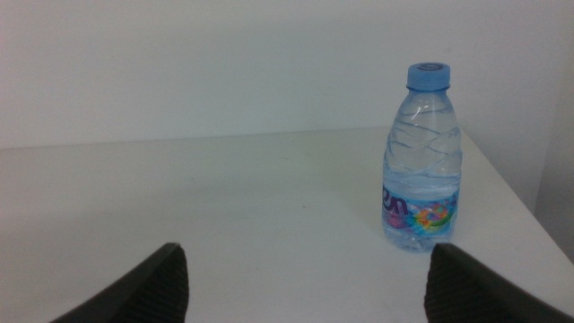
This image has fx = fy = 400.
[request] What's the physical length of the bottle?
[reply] Estimated 167 mm.
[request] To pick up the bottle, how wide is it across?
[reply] Around 64 mm across.
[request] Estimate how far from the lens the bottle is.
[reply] That's 335 mm.
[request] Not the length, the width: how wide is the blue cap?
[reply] Approximately 32 mm.
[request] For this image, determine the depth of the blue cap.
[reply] Approximately 312 mm.
